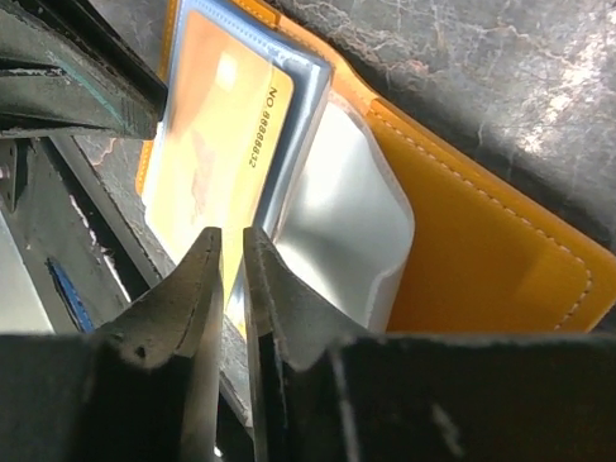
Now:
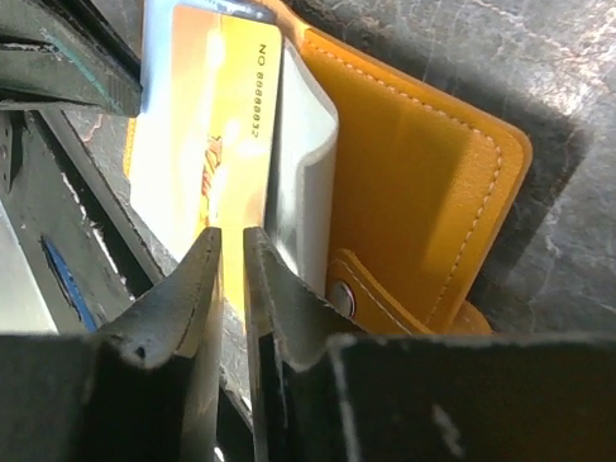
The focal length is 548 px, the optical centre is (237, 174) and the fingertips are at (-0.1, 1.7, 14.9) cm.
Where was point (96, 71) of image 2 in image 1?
[108, 93]
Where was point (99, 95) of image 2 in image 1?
[112, 118]
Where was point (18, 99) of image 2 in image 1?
[26, 126]
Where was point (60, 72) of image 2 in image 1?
[69, 96]
